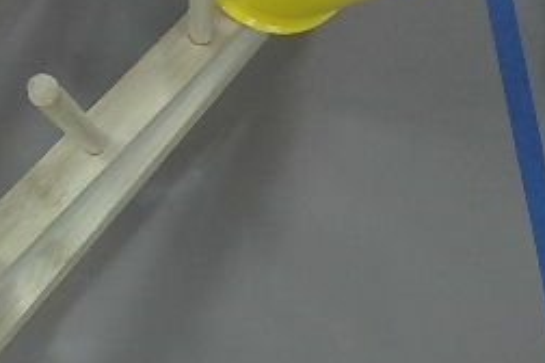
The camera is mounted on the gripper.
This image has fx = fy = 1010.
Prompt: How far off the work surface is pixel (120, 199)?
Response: approximately 1.6 centimetres

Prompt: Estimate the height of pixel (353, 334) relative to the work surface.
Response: approximately 0.0 centimetres

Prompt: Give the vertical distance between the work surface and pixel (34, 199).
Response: approximately 7.6 centimetres

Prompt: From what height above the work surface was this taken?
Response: approximately 40.4 centimetres

